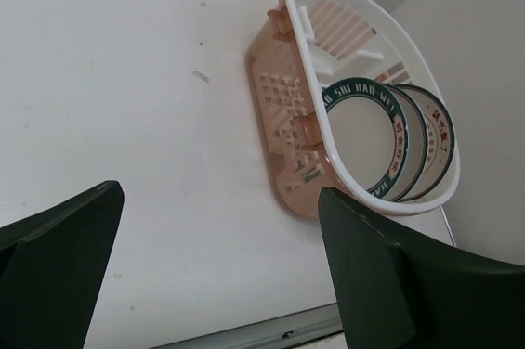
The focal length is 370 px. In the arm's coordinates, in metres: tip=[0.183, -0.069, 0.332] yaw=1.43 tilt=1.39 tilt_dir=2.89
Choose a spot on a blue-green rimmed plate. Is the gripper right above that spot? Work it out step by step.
Blue-green rimmed plate: pixel (366, 116)
Where the gripper would land: (80, 282)
Error right in the picture ≈ 0.331 m
Error up in the picture ≈ 0.238 m
Picture right, in the arm's axes = (cos(yaw), sin(yaw)) = (cos(1.43), sin(1.43)) = (0.140, 0.990)
Picture up, in the arm's axes = (-sin(yaw), cos(yaw)) = (-0.990, 0.140)
Move = error right × picture right + error up × picture up = 0.331 × (0.140, 0.990) + 0.238 × (-0.990, 0.140) = (-0.189, 0.361) m
Goal = tip + move = (0.183, -0.069) + (-0.189, 0.361) = (-0.006, 0.292) m
Length of the move = √((-0.189)² + 0.361²) = 0.407 m
Lined up (within 0.02 m)? 0.407 ≥ 0.02, so no
